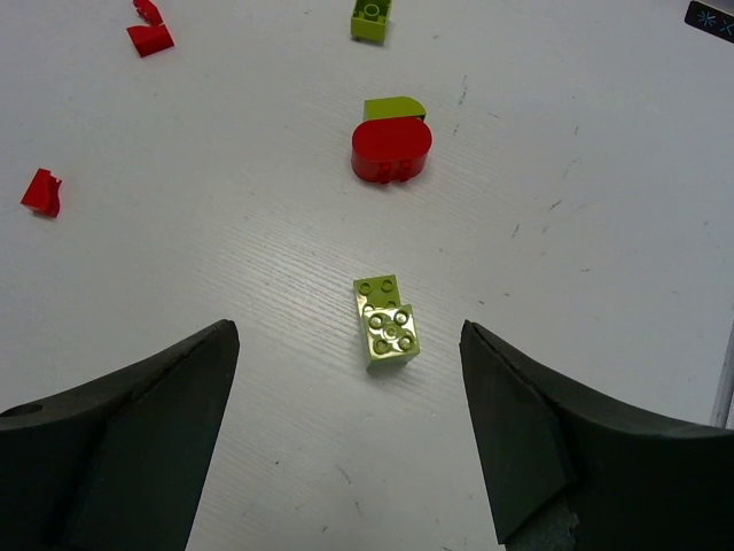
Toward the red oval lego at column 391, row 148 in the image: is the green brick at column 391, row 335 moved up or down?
Up
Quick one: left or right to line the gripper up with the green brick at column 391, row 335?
Right
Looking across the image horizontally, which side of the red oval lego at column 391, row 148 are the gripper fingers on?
Left
